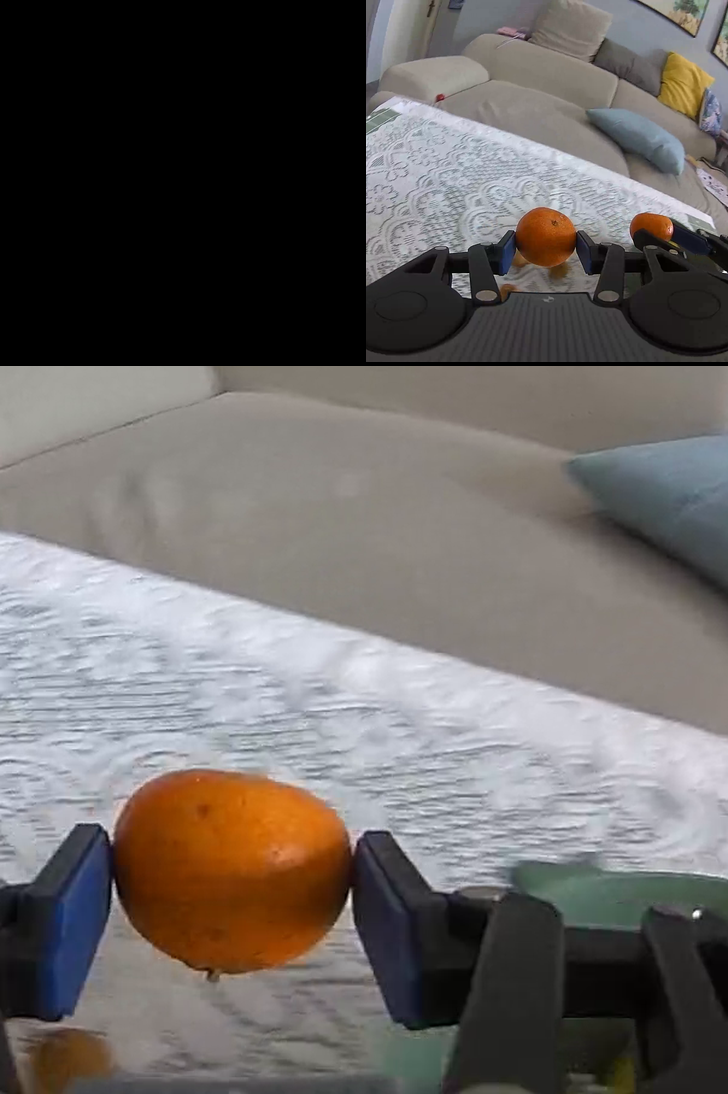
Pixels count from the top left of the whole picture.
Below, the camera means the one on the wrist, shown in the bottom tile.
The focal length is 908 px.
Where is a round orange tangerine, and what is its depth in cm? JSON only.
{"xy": [234, 868], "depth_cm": 13.2}
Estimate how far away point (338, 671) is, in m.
0.52
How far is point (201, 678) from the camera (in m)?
0.50
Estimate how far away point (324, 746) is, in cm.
45.2
